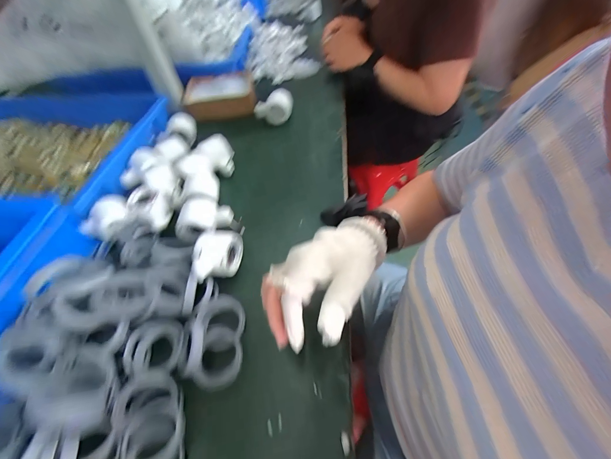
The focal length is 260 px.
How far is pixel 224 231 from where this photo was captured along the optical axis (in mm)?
398

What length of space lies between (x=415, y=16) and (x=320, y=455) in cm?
107.1

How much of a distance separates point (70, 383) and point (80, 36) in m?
0.857

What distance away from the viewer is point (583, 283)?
15.2 centimetres

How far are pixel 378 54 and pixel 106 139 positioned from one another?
31.21 inches

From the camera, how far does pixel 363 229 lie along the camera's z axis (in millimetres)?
283

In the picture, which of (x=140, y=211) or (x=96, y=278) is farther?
(x=140, y=211)

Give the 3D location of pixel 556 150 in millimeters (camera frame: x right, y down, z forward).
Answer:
(176, -55, 180)

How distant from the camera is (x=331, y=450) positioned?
27.8cm

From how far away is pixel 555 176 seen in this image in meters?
0.178

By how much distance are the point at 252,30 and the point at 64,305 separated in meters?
1.084

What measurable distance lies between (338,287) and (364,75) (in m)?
0.740

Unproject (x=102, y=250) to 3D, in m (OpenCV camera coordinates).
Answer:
(-0.330, 0.035, 0.419)

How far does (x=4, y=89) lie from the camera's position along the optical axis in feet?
2.858

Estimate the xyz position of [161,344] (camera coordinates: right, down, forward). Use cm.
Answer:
(-19.3, 15.4, 34.5)

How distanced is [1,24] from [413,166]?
143.7 cm

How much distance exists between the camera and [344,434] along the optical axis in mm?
269

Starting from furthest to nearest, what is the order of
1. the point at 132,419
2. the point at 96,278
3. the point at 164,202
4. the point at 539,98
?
the point at 164,202 > the point at 96,278 > the point at 132,419 > the point at 539,98

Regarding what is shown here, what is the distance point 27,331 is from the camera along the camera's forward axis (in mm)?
280

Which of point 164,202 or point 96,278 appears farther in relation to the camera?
point 164,202

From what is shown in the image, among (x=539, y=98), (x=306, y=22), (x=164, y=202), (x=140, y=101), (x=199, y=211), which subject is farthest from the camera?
(x=306, y=22)

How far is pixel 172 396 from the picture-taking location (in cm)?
28.8
